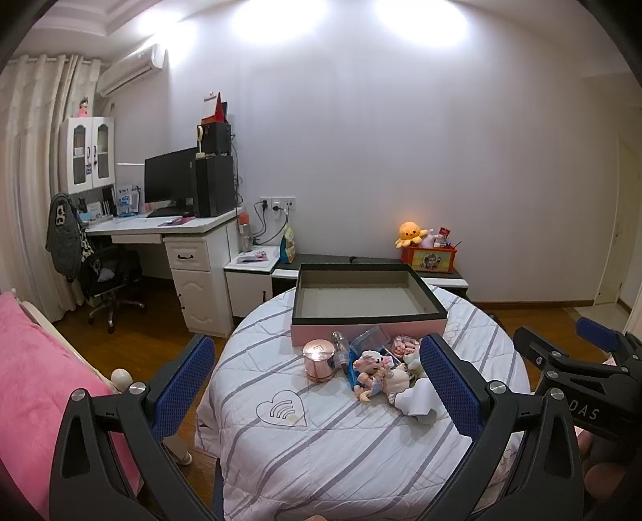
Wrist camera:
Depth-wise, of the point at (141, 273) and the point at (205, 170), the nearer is the point at (205, 170).
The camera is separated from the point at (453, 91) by 1.2 m.
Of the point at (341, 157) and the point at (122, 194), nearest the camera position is the point at (341, 157).
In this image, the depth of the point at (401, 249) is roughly 1.6 m.
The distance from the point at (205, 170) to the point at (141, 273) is 1.1 m.
